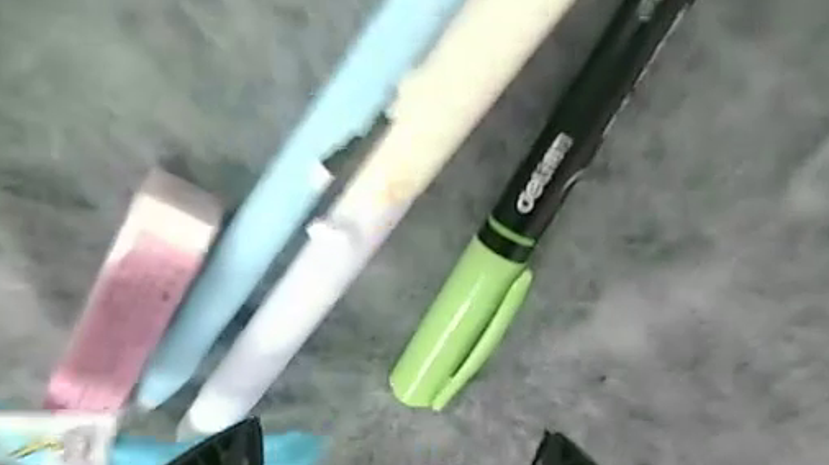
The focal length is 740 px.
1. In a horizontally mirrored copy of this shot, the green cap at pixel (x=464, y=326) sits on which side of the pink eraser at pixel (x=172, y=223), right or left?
left
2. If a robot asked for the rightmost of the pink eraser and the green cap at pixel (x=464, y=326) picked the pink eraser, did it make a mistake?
yes
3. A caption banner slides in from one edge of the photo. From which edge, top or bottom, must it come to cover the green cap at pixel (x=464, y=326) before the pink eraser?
bottom
